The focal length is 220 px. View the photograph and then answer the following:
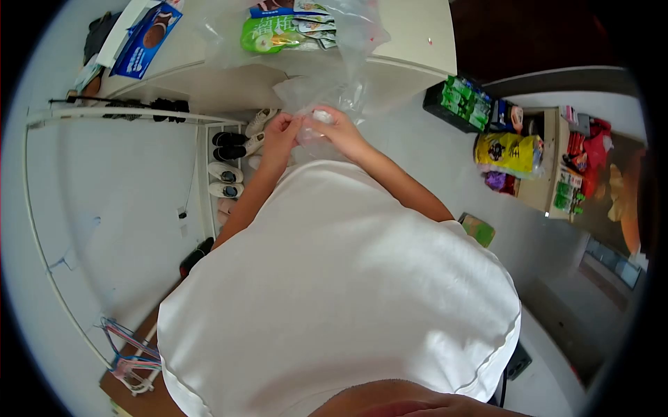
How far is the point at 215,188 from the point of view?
1352 mm

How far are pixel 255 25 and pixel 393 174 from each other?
428 millimetres

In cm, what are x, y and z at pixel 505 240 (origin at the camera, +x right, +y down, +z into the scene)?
(160.1, 31.8, 139.8)

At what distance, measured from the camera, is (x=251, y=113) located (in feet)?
4.178

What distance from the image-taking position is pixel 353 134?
420 millimetres

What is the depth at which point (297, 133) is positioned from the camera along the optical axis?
414 mm

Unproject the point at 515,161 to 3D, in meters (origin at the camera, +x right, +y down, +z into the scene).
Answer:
(1.227, -0.280, 0.960)

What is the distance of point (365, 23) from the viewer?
0.254 metres

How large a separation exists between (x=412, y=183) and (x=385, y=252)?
0.735 ft

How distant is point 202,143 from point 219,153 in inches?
10.84

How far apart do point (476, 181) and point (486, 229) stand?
1.371ft

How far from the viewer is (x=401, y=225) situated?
10.03 inches

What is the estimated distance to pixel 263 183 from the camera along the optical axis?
0.394m

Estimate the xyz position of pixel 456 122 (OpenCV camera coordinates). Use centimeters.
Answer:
(94.6, -59.9, 127.0)

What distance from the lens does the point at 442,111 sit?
123.3 centimetres

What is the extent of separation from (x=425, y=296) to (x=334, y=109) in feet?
1.248

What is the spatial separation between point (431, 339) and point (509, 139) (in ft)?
5.026

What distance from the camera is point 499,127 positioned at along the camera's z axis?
42.38 inches
